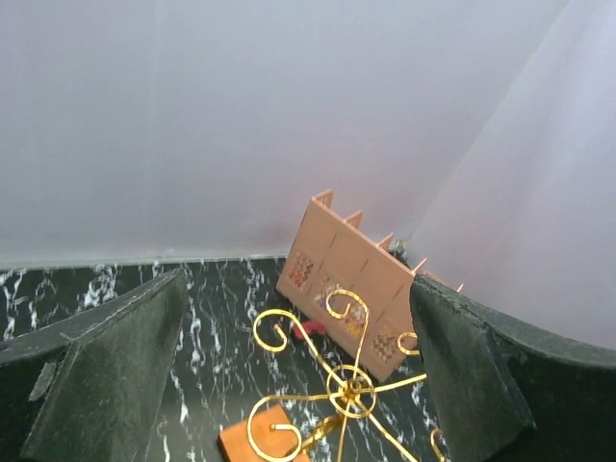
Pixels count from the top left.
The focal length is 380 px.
The estimated depth of the spot at pixel (221, 68) from the camera is 67 cm.
The distance from the spot at pixel (221, 68) to the spot at pixel (158, 217) is 35 cm.
Of the pair the spot at pixel (117, 119) and the spot at pixel (494, 180), the one farther out is the spot at pixel (494, 180).
The 3D distance between the spot at pixel (117, 119) and the spot at pixel (286, 123) comes to 32 cm.
